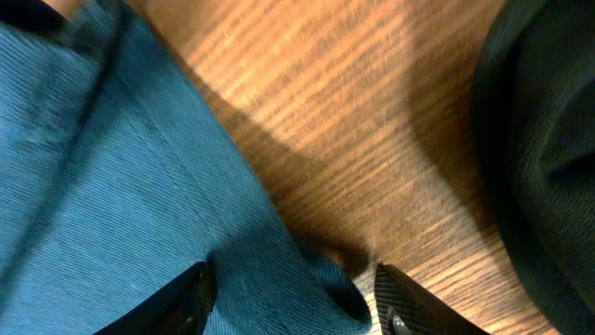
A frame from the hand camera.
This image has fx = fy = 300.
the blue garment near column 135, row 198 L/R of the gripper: left
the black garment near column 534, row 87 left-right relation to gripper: right
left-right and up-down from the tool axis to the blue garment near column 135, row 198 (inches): 2.1 left and 0.8 up
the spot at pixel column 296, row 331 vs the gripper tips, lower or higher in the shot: lower
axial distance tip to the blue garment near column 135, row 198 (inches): 0.5
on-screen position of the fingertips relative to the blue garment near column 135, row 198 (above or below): below
